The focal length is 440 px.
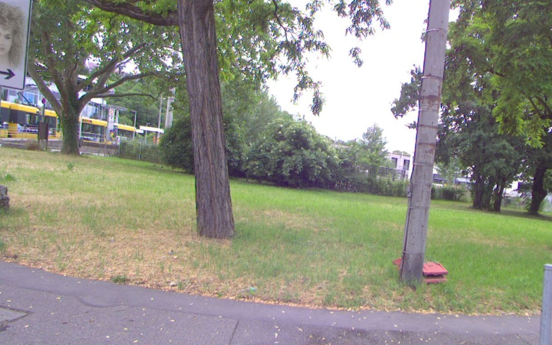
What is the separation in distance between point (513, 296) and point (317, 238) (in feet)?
12.7

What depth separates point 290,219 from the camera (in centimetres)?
1081

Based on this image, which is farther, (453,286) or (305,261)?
(305,261)

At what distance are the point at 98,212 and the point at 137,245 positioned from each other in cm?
249

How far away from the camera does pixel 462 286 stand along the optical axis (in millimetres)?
5673

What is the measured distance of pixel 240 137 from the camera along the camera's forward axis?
1094 inches

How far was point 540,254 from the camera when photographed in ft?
29.7

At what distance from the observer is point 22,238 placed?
20.5 feet

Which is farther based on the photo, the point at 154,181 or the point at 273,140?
the point at 273,140

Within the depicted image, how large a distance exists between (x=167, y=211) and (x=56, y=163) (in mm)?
13527

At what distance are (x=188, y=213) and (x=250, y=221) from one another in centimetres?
130

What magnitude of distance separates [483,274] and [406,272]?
161cm

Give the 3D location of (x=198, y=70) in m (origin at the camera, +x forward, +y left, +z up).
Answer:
(6.92, 1.14, 1.47)

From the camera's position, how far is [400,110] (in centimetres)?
2647

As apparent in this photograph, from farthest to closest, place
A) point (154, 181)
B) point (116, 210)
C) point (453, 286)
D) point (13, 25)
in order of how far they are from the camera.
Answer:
point (154, 181) → point (116, 210) → point (13, 25) → point (453, 286)

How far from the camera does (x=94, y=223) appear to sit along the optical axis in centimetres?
735

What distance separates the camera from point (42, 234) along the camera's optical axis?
6.61m

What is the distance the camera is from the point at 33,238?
6.24 meters

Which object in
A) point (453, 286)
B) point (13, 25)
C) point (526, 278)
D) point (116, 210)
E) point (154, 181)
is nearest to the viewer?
point (453, 286)

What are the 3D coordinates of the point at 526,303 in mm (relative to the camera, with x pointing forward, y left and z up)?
(5334, -3257, -1631)

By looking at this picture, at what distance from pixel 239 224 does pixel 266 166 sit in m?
16.0

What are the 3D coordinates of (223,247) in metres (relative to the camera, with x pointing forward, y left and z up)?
(6.76, 0.78, -1.10)

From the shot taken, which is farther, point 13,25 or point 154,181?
point 154,181
